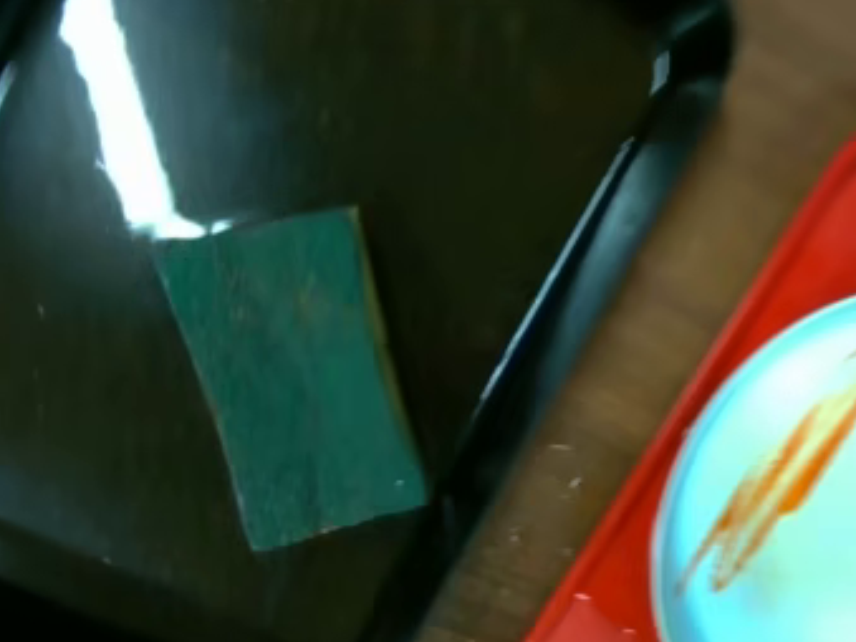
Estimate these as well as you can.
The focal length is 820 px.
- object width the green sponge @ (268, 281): 0.052 meters
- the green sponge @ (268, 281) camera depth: 0.226 meters
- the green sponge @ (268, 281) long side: 0.089 meters
